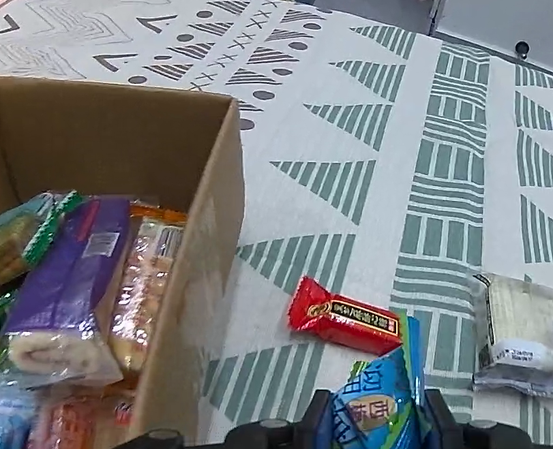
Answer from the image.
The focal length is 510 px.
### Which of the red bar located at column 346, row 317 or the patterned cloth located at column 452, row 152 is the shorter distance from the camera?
The red bar.

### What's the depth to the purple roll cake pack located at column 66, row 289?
216 millimeters.

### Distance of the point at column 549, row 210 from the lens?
353 millimeters.

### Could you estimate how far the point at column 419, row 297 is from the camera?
294 millimeters.

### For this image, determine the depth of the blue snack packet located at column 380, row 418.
120 millimeters.

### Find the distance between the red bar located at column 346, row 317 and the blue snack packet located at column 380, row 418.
143 millimeters.

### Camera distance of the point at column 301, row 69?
460 millimeters.

